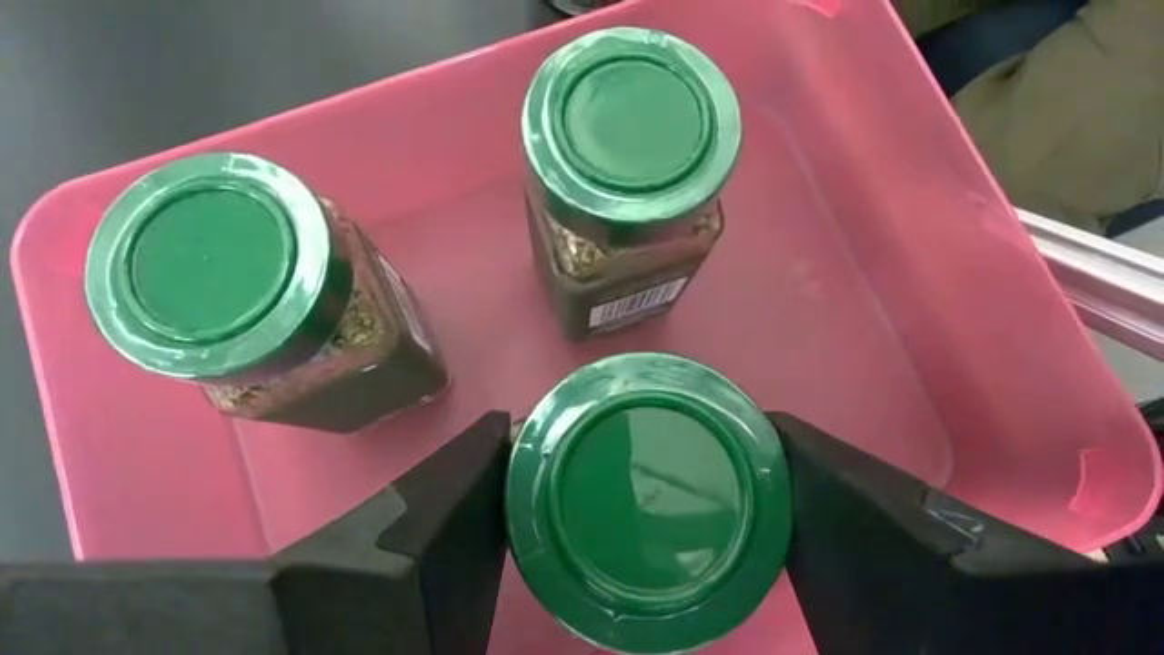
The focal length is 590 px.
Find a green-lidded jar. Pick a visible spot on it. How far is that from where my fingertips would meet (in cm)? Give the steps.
Where the fingertips would meet: at (641, 436), depth ≈ 11.0 cm
Green-lidded jar: at (646, 495), depth ≈ 8.8 cm
Forward = object depth − fingertip depth = 8.8 − 11.0 = -2.2 cm
Right of the fingertips ≈ -0.1 cm
Down from the fingertips ≈ 0.5 cm
Distance = √(forward² + right² + down²) = √((-2.2)² + (-0.1)² + 0.5²) = 2.3 cm
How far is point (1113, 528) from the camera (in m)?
0.154
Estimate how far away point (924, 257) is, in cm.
20.3
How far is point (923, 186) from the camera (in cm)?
19.1
